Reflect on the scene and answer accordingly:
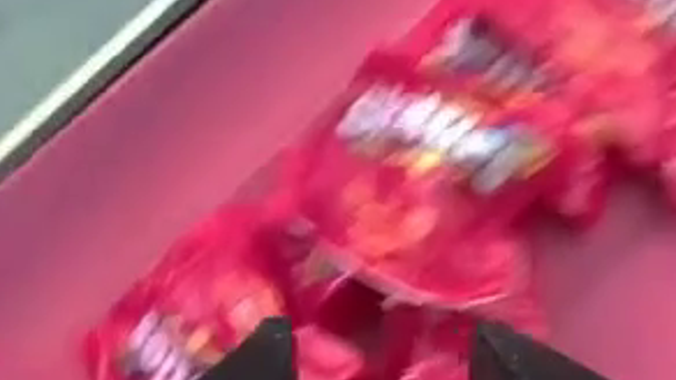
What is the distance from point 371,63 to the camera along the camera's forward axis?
230 millimetres

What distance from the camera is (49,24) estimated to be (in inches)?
53.84

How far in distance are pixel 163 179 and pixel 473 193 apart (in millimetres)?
92

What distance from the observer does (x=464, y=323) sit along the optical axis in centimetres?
19.3

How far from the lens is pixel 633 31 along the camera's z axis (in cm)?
22.3

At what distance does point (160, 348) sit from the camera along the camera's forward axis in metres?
0.207

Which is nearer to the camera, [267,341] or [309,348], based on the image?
[267,341]

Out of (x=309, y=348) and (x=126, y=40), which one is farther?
(x=126, y=40)

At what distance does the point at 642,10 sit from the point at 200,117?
13.5cm

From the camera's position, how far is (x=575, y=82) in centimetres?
21.9

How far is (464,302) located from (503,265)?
0.017 m

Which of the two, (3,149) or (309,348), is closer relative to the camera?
(309,348)

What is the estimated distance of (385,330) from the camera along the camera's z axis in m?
0.195

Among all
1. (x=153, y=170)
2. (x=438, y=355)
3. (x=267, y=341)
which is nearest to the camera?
(x=267, y=341)

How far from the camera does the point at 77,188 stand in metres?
0.196

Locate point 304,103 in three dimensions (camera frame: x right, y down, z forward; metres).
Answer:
(-0.011, -0.028, 0.244)

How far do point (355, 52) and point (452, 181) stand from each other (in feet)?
0.231

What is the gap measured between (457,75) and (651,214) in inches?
2.74

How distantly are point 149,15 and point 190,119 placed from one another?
2.52 inches

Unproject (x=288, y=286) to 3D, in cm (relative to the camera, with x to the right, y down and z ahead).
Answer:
(-1.4, 2.6, 20.4)

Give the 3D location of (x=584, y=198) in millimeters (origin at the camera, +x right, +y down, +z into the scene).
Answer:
(68, 2, 208)

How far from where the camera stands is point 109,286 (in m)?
0.225

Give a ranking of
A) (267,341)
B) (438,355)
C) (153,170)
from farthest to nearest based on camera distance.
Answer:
(153,170), (438,355), (267,341)
